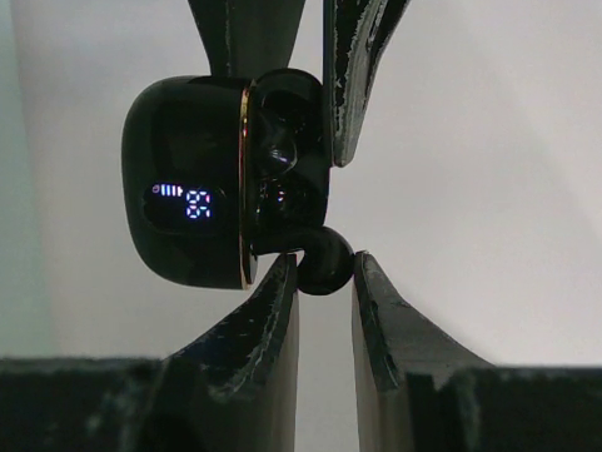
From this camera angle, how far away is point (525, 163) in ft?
1.90

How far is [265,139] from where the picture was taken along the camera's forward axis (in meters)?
0.13

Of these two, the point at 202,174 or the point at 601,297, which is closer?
the point at 202,174

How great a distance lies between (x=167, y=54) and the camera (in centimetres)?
56.8

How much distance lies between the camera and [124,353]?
0.62 metres

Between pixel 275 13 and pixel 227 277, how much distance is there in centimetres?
8.1

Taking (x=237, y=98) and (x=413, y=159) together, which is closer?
(x=237, y=98)

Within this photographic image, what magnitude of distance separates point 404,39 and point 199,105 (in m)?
0.49

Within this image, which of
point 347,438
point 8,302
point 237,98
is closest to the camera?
point 237,98

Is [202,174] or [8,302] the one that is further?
[8,302]

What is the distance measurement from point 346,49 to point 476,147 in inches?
19.17

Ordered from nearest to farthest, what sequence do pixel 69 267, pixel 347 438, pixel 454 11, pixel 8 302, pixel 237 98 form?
pixel 237 98 → pixel 8 302 → pixel 454 11 → pixel 69 267 → pixel 347 438

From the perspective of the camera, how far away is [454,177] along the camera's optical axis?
58.5cm

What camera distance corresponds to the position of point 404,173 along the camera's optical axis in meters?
0.58

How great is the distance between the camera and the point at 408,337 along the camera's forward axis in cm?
8.6

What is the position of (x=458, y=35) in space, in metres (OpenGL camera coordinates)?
(0.170, 0.204, -0.560)

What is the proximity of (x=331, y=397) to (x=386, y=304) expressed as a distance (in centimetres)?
56.1

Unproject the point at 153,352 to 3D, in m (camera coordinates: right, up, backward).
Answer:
(-0.165, -0.141, -0.619)

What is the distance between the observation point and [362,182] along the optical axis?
0.59 meters

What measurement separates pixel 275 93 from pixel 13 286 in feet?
1.58

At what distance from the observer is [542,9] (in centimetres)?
55.4

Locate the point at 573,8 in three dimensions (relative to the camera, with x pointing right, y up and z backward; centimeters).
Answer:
(29.5, 23.5, -55.2)

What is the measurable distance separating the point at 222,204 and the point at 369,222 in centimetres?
48.3
